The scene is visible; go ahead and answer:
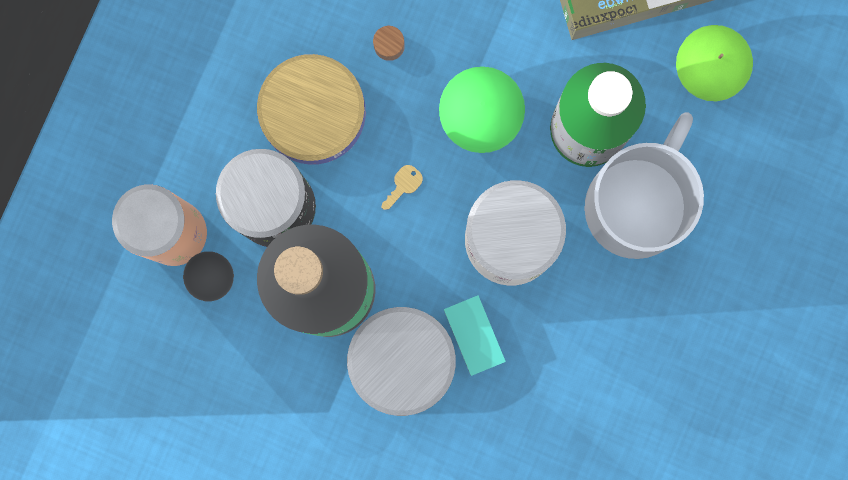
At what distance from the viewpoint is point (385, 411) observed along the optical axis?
1397 mm

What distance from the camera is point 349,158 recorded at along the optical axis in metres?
1.443

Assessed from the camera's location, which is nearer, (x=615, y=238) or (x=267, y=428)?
(x=615, y=238)

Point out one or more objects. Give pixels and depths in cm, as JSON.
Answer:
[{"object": "block", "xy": [474, 335], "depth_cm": 141.3}]

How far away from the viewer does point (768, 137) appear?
4.727 feet

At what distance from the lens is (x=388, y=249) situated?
4.718 feet

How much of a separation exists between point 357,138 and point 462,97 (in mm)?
102

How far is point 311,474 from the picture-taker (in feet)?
4.680

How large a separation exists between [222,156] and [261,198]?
13.7cm

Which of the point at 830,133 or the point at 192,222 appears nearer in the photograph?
the point at 192,222

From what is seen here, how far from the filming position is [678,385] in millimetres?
1428

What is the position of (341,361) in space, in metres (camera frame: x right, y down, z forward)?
(-0.066, 0.097, 1.432)

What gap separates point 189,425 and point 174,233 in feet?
0.646

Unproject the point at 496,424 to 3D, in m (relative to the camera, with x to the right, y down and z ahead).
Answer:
(0.058, 0.147, 1.427)

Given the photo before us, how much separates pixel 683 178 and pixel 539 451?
245mm

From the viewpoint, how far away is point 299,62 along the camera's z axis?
1414 mm

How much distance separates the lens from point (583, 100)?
50.36 inches
